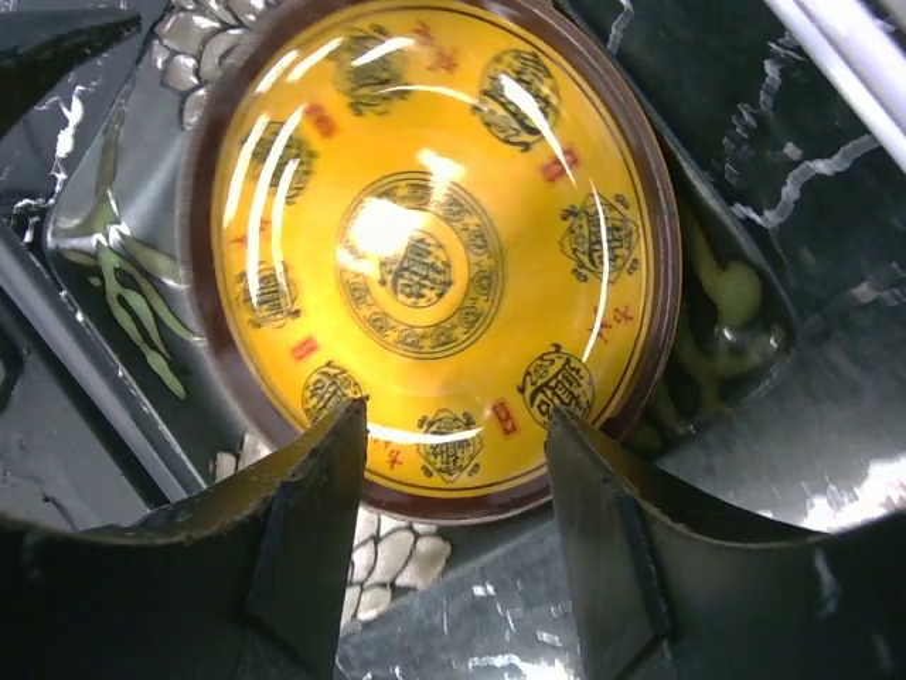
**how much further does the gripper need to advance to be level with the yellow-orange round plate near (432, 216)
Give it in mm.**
52

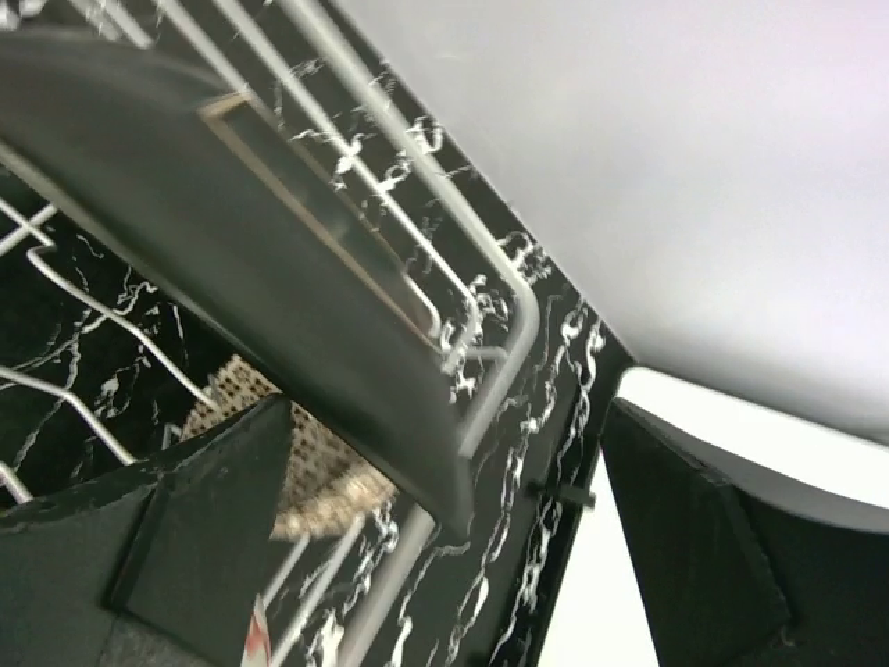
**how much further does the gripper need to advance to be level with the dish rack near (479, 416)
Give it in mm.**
145

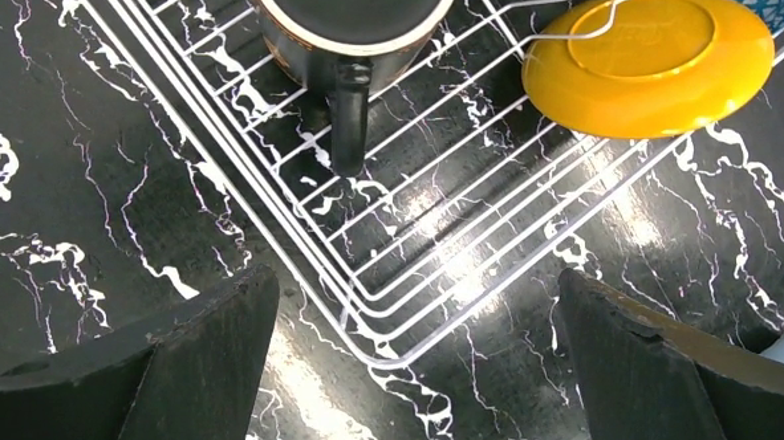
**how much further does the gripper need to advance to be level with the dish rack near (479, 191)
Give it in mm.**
179

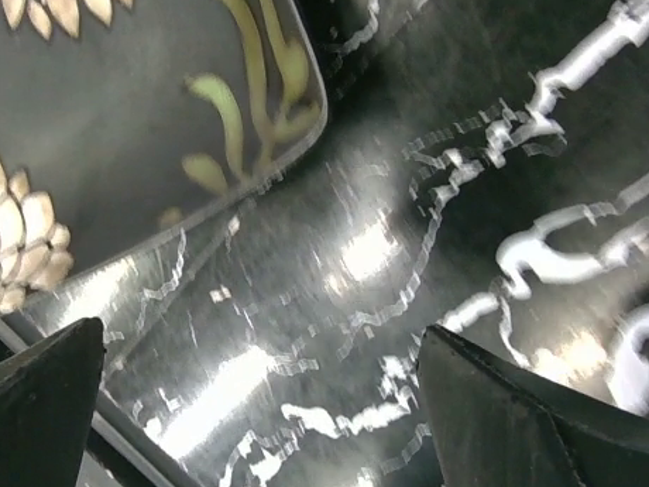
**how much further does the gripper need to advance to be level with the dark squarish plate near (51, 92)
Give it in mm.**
100

